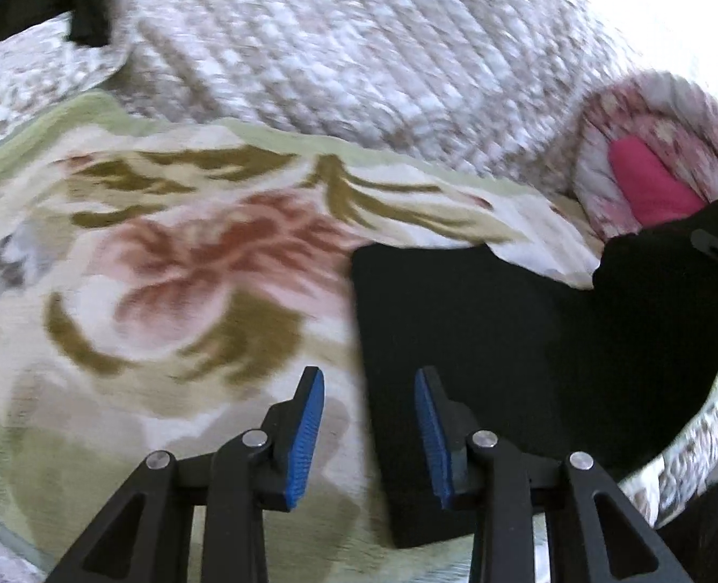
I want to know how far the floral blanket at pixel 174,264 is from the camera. ~213 mm
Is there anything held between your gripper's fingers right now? No, they look open and empty.
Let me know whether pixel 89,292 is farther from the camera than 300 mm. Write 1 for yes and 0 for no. 0
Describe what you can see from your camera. A blanket with a large reddish flower and olive-green leaves is spread out over a shiny, pale quilted cover. A piece of black fabric lies on the right side of it, and a bundled floral-patterned fabric with a bright pink part sits behind that. Two dark gripper fingers with blue inner pads reach in from the bottom.
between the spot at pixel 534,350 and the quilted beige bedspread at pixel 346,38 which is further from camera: the quilted beige bedspread
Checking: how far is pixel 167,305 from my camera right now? ~181 mm
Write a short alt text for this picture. A robot gripper with blue pads over a flowered blanket and a piece of black cloth.
